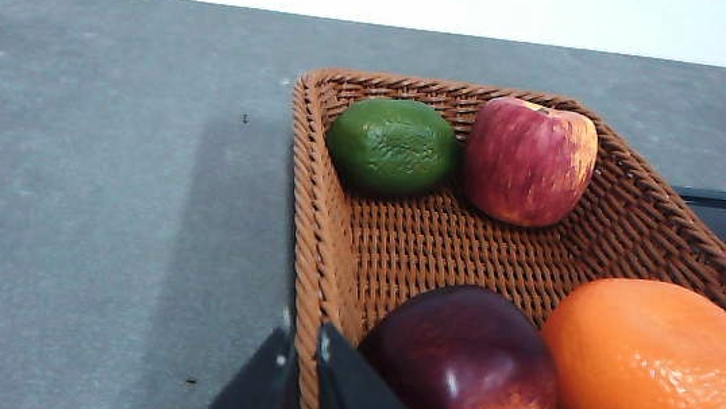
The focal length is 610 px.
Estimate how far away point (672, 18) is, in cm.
73.7
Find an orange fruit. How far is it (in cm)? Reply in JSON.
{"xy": [637, 346], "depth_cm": 21.0}
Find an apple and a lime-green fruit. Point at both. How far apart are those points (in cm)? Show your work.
Apple: pixel (529, 153), depth ~ 32.9 cm
Lime-green fruit: pixel (394, 149), depth ~ 34.5 cm
Gap across the image ~ 7.0 cm
Depth gap = 34.5 - 32.9 = 1.6 cm
Distance = sqrt(gap across the image**2 + depth gap**2) = sqrt(7.0**2 + 1.6**2) = 7.2 cm
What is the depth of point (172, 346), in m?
0.272
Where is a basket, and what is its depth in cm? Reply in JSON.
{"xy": [367, 251], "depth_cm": 32.7}
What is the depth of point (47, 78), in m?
0.481
